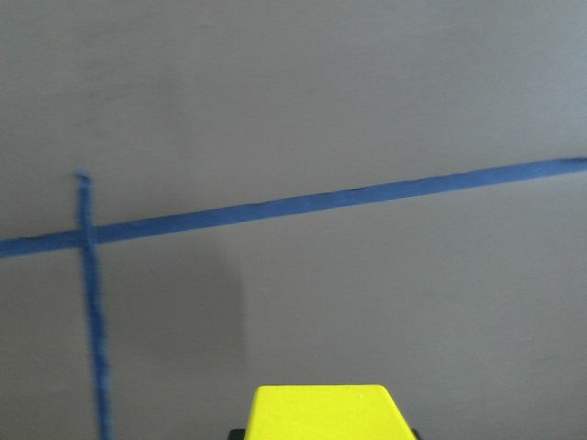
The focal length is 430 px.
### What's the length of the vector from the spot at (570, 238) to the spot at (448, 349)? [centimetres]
About 9.8 cm.

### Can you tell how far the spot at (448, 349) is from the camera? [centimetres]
About 24.3 cm.

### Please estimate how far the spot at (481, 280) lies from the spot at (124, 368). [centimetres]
About 20.4 cm.

